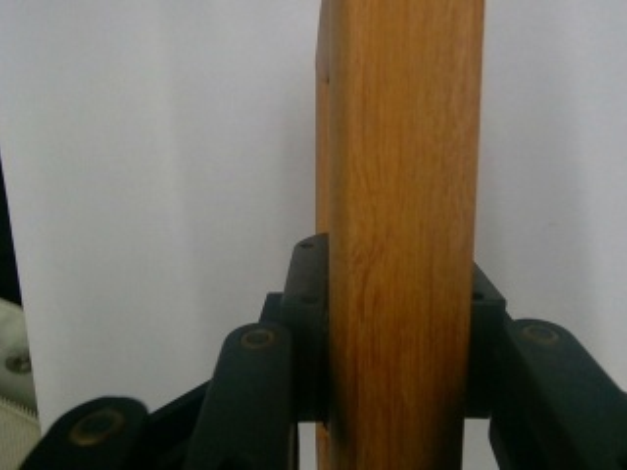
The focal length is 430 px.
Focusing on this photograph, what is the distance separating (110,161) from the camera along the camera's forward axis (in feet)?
0.700

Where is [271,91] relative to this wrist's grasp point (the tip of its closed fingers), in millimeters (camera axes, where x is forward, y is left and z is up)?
(96, 35, 76)

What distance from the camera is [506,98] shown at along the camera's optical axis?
203mm

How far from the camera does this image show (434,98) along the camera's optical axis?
2.59 inches

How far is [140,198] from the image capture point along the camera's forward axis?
0.703ft

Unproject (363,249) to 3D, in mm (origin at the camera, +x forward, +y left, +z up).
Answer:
(67, -8, -2)

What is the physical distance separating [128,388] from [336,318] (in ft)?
0.625

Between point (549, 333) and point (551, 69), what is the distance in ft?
0.591

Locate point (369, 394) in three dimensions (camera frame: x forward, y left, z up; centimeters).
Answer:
(6.9, -0.9, -2.6)

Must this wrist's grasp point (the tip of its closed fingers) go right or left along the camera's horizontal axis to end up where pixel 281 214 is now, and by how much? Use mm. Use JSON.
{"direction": "left", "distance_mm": 31}

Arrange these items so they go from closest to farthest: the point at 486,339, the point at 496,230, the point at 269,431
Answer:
1. the point at 269,431
2. the point at 486,339
3. the point at 496,230

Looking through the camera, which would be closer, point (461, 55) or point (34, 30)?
point (461, 55)

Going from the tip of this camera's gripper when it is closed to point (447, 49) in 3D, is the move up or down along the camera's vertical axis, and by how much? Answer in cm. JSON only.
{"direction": "up", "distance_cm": 3.5}

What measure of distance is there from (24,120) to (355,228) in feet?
0.701

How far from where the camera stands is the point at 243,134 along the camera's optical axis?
0.210m

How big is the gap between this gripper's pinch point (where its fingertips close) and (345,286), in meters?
0.044

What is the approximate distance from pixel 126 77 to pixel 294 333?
18.4 cm

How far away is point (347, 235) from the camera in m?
0.068

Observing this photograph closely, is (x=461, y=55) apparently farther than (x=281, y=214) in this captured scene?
No

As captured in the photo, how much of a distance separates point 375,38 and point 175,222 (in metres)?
0.171

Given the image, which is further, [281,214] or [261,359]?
[281,214]

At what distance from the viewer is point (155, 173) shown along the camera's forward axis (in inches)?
8.39

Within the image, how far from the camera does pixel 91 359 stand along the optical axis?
8.72 inches

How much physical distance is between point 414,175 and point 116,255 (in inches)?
7.46

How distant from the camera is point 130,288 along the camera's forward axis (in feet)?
0.715

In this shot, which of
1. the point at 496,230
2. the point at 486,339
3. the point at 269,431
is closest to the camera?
the point at 269,431

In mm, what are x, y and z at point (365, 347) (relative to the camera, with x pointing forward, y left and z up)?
(68, -8, -18)
